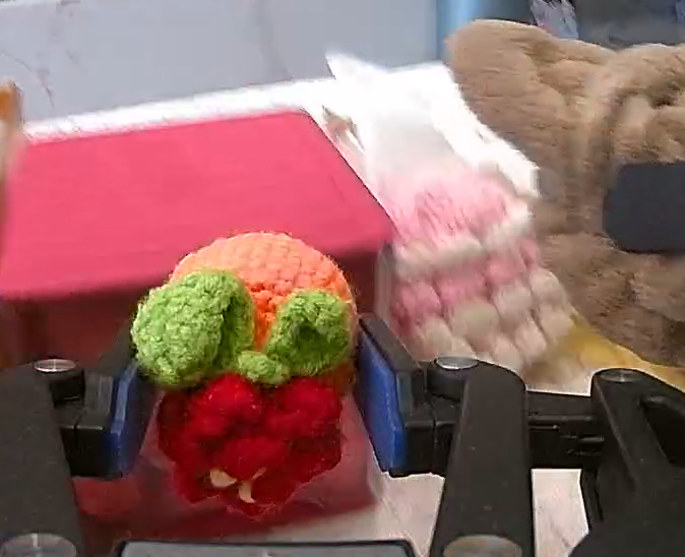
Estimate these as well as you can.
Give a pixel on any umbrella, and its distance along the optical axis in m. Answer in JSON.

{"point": null, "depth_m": null}

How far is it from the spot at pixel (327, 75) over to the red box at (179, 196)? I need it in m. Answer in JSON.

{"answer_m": 1.699}

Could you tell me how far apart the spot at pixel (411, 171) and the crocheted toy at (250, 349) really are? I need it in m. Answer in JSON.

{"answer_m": 0.232}

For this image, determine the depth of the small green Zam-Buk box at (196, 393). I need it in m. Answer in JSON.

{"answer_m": null}

